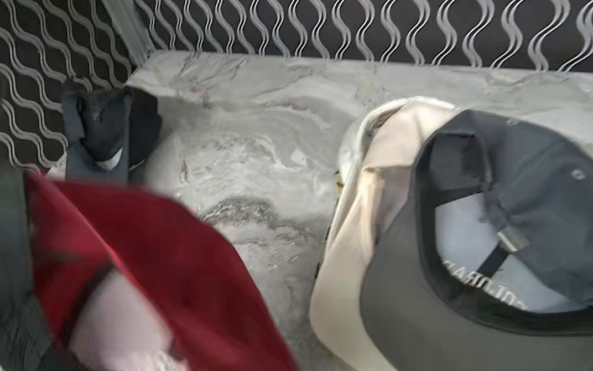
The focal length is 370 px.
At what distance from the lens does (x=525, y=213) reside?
36.9cm

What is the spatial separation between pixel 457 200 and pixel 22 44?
2.509 ft

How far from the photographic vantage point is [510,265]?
36.2 centimetres

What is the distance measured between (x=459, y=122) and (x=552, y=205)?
10.2cm

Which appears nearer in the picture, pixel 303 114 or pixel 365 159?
pixel 365 159

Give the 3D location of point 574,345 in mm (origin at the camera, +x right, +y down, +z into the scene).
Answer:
(198, 109, 293)

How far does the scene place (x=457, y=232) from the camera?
0.397m

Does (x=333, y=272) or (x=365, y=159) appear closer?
(x=333, y=272)

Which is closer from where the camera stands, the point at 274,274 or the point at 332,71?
the point at 274,274

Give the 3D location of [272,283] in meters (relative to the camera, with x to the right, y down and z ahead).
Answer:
(-0.031, 0.110, 0.443)

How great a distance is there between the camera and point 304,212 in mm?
497

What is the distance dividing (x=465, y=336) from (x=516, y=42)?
1.417 feet

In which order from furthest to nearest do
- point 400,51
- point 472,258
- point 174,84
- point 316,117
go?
point 174,84, point 400,51, point 316,117, point 472,258

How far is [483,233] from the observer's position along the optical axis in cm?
39.0

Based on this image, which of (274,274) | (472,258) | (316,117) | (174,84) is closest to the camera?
(472,258)

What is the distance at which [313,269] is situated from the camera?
446 mm

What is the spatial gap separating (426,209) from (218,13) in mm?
584

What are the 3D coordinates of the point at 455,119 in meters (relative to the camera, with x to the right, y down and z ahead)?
(0.149, -0.058, 0.381)

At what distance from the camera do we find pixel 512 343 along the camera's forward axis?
0.319 m

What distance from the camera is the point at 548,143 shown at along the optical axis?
1.172 feet

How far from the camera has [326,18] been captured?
2.174 ft

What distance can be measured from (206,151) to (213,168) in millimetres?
45

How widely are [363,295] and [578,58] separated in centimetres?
47.1
